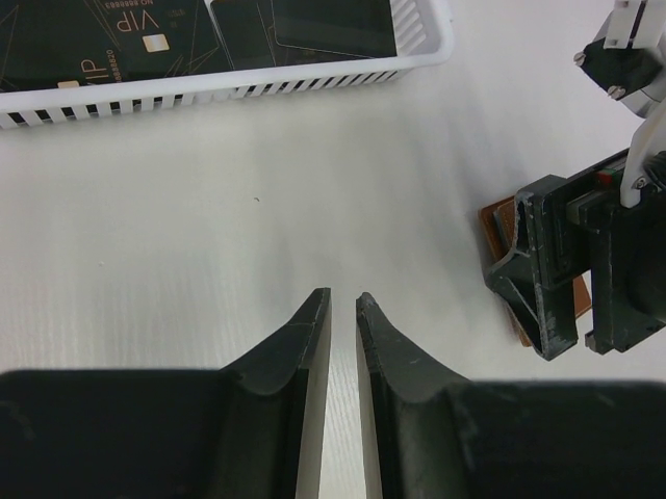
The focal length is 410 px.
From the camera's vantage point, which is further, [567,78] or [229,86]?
[567,78]

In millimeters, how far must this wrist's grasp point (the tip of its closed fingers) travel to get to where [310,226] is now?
96

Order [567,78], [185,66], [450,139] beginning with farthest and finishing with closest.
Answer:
1. [567,78]
2. [450,139]
3. [185,66]

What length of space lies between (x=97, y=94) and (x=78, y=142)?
4.1 cm

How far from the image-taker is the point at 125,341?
0.192 metres

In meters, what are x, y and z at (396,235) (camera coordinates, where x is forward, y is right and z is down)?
(0.262, 0.038, -0.009)

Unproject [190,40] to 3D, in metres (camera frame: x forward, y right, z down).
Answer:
(0.216, -0.079, -0.113)

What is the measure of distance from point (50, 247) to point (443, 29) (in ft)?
0.813

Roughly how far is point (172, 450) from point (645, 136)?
0.655 feet

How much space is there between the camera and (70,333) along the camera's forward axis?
0.600 feet

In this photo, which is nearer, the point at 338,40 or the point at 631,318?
the point at 631,318

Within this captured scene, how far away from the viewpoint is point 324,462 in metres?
0.223

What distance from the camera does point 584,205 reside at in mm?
173

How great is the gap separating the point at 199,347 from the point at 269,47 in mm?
172

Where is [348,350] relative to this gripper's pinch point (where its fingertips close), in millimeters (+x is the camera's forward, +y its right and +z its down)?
(88, 5, 40)

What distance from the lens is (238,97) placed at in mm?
226

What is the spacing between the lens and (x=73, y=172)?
0.192 meters

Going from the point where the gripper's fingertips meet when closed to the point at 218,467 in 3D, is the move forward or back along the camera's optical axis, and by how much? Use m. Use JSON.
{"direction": "back", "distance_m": 0.115}

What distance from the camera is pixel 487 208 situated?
0.282m

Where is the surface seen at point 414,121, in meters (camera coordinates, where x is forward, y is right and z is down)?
(0.280, 0.053, -0.089)

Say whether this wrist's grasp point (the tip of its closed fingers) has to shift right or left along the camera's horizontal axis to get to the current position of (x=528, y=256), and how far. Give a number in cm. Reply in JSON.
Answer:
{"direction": "right", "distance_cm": 9.7}

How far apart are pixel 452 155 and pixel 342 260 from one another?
0.117 meters

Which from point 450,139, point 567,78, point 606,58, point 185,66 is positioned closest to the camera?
point 606,58

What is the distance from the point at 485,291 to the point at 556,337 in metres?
0.074

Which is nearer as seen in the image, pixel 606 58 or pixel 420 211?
pixel 606 58

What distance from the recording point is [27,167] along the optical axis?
0.185 metres

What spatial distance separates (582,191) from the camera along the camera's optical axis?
18.1 centimetres
